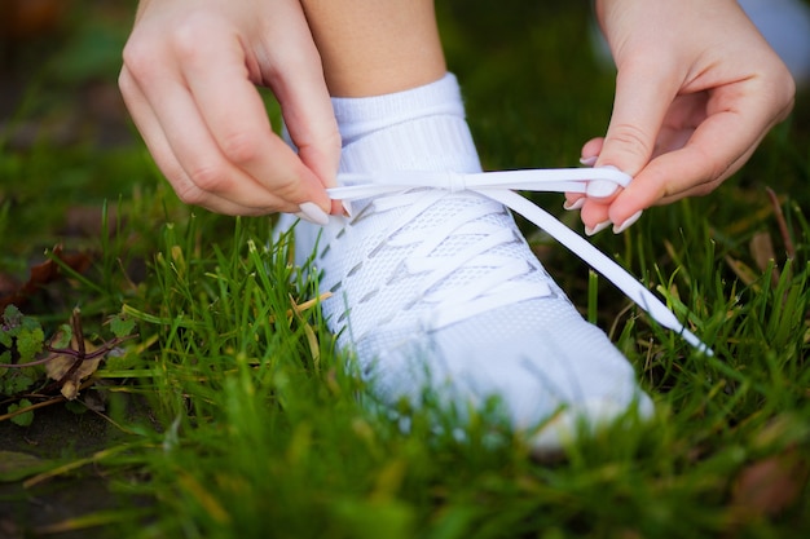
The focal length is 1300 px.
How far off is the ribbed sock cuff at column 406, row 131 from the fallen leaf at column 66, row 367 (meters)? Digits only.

0.222

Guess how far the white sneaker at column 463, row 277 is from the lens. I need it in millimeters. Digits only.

678

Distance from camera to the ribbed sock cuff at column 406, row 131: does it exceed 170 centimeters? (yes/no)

no

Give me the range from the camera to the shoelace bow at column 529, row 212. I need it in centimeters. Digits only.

70.1

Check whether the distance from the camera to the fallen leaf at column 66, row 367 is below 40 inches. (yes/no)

yes

